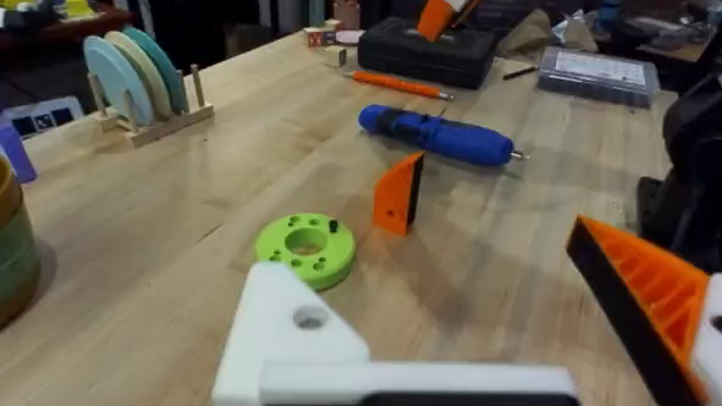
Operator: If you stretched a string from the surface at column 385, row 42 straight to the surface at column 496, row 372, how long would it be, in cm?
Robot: Just about 76.6 centimeters.
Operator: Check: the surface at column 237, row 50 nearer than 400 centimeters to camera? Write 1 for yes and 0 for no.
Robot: 1
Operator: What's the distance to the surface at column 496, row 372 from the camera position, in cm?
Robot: Estimated at 10.4 centimeters.
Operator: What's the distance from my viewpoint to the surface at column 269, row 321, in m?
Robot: 0.131 meters, roughly.
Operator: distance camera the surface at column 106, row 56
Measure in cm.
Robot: The surface at column 106, row 56 sits about 52.4 centimeters away.
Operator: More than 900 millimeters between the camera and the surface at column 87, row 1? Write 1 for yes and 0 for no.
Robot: 1
